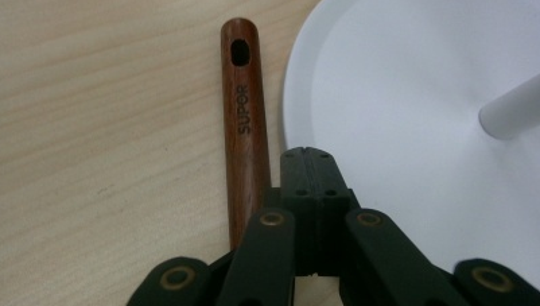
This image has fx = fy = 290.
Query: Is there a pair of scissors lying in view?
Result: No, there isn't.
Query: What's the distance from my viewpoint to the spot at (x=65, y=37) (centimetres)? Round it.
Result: I'd estimate 14 centimetres.
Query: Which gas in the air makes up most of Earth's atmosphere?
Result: Nitrogen
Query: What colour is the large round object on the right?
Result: The large round object is white.
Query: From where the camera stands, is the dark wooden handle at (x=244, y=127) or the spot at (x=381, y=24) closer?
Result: That would be the dark wooden handle at (x=244, y=127).
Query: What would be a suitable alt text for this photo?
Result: A robot gripper hovers above a light wood-grain surface, near a dark wooden handle and a round white object.
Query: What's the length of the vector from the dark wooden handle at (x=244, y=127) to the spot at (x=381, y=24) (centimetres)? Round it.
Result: About 9 centimetres apart.
